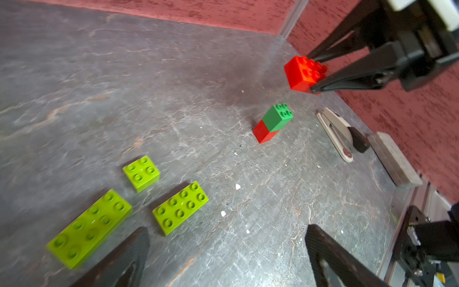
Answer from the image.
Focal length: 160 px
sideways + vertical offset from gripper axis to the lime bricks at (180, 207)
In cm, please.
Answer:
6.0 centimetres to the left, 7.1 centimetres down
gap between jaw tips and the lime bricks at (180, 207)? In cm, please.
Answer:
12.5 centimetres
